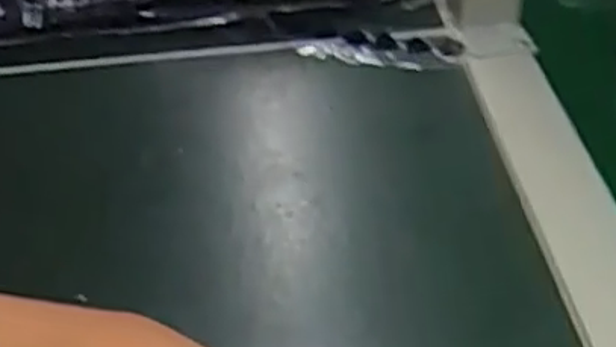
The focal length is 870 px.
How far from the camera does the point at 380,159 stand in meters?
0.45

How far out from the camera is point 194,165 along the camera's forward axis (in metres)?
0.47

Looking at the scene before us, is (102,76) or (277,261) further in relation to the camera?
(102,76)

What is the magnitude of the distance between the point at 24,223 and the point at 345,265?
0.661 ft

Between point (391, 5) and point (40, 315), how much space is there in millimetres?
366

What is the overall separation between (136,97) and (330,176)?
0.15 meters

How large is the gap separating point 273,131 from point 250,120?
0.02 metres

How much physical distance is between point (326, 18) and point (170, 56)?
0.354 ft

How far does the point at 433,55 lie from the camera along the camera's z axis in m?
0.55

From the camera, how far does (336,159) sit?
18.09 inches

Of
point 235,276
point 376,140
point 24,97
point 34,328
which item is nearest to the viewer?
point 34,328

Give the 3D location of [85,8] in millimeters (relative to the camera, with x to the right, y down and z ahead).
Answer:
(-149, -110, 566)

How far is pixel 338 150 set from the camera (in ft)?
1.52

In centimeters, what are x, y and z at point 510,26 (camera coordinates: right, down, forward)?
(13.1, -9.5, 56.5)

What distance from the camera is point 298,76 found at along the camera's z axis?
529mm

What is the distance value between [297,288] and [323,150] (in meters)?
0.10

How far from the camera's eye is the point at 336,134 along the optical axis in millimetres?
475

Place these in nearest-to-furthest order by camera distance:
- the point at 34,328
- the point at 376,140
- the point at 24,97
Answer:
the point at 34,328 → the point at 376,140 → the point at 24,97

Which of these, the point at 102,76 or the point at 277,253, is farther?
the point at 102,76

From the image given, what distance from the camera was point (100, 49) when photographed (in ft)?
1.84

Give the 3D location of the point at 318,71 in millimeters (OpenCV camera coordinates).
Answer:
(6, -63, 538)

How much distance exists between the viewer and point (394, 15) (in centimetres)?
57.8

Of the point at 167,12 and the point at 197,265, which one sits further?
the point at 167,12
